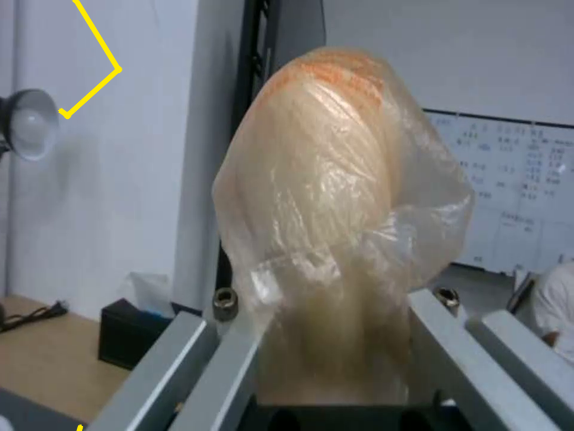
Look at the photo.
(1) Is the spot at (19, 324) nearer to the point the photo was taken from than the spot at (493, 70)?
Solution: yes
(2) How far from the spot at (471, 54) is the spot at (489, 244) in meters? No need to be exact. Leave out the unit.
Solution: 1.2
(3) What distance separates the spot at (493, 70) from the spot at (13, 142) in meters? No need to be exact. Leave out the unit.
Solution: 3.0
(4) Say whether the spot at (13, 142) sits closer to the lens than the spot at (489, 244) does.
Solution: yes
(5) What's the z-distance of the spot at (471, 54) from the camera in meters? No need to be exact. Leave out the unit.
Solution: 2.4
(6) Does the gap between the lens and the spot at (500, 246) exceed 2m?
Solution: yes
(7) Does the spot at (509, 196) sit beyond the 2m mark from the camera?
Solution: yes
